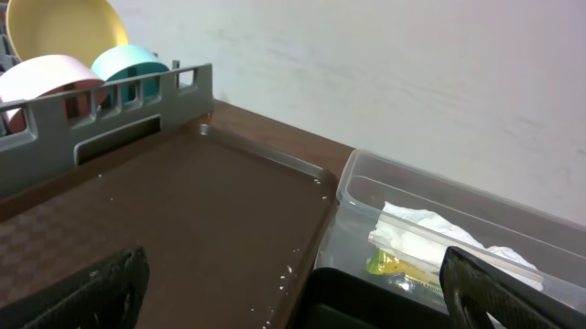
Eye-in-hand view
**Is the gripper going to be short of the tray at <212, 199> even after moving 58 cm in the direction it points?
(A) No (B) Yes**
(A) No

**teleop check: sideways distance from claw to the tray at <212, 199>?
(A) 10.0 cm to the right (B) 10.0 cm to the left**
(B) 10.0 cm to the left

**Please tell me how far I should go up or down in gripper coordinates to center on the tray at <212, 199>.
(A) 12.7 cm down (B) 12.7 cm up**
(A) 12.7 cm down

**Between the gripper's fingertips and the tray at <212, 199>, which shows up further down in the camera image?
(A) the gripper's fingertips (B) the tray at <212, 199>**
(A) the gripper's fingertips

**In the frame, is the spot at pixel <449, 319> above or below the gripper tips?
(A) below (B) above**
(A) below

